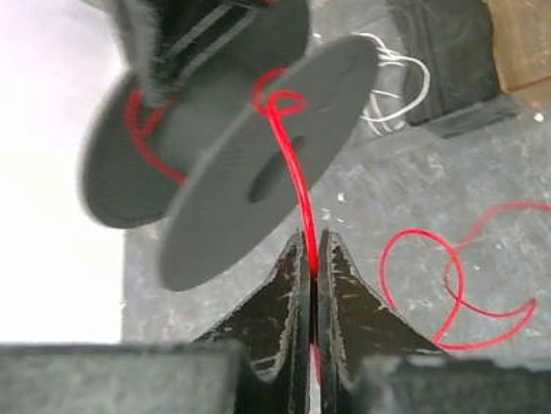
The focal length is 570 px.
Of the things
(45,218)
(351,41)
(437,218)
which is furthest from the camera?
(45,218)

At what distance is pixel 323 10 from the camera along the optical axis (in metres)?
0.62

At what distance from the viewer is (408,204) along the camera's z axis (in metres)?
0.52

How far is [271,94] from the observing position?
0.27 m

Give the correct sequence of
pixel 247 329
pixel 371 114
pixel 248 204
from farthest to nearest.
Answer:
pixel 371 114 > pixel 248 204 > pixel 247 329

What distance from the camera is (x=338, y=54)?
0.30 meters

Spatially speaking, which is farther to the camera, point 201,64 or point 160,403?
point 201,64

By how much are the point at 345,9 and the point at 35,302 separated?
50.8 cm

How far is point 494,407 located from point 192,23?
25.7 centimetres

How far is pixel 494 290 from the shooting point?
459 millimetres

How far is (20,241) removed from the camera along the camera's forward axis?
2.358 feet

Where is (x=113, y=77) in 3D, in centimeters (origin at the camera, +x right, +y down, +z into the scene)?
(-24.1, -19.5, 85.6)

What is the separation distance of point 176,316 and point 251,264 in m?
0.13

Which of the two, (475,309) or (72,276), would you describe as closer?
(475,309)

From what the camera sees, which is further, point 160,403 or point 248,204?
point 248,204

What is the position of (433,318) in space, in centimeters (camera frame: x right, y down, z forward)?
(13.8, 9.7, 49.0)

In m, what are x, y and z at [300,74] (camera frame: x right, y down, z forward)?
(0.013, -0.067, 0.283)

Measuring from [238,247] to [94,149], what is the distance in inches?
4.67

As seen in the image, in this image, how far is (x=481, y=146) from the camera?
18.95 inches

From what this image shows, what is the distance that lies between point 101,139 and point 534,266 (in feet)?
1.11

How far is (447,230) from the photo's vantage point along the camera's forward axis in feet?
1.61

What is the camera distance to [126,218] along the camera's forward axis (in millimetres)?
377

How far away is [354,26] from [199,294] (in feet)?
1.16
